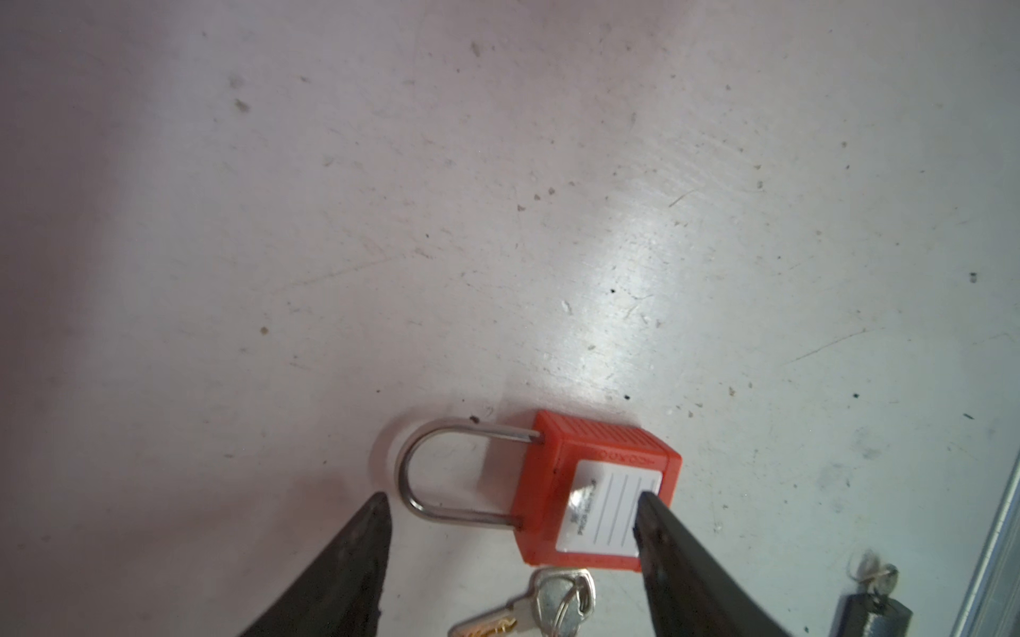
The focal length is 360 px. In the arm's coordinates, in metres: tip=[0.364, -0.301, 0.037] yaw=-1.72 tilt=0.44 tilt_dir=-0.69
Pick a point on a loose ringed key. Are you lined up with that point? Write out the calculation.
Loose ringed key: pixel (552, 593)
Where the gripper would land: (491, 467)
Gap right in the picture ≈ 0.021 m
Gap up in the picture ≈ -0.048 m
Picture right, in the arm's axes = (cos(yaw), sin(yaw)) = (cos(-1.72), sin(-1.72)) = (-0.149, -0.989)
Picture up, in the arm's axes = (-sin(yaw), cos(yaw)) = (0.989, -0.149)
Move = gap right * picture right + gap up * picture up = 0.021 * (-0.149, -0.989) + (-0.048) * (0.989, -0.149) = (-0.051, -0.014) m
New position = tip + move = (0.364, -0.301) + (-0.051, -0.014) = (0.313, -0.315) m
Length of the move = sqrt((-0.051)^2 + (-0.014)^2) = 0.053 m
Lined up (within 0.02 m)? 0.053 >= 0.02, so no
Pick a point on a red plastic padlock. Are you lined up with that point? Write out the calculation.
Red plastic padlock: pixel (574, 457)
Where the gripper would land: (491, 467)
Gap right in the picture ≈ 0.021 m
Gap up in the picture ≈ 0.009 m
Picture right, in the arm's axes = (cos(yaw), sin(yaw)) = (cos(-1.72), sin(-1.72)) = (-0.149, -0.989)
Picture up, in the arm's axes = (-sin(yaw), cos(yaw)) = (0.989, -0.149)
Move = gap right * picture right + gap up * picture up = 0.021 * (-0.149, -0.989) + 0.009 * (0.989, -0.149) = (0.006, -0.022) m
New position = tip + move = (0.364, -0.301) + (0.006, -0.022) = (0.370, -0.323) m
Length of the move = sqrt(0.006^2 + (-0.022)^2) = 0.023 m
Lined up (within 0.02 m)? 0.023 >= 0.02, so no
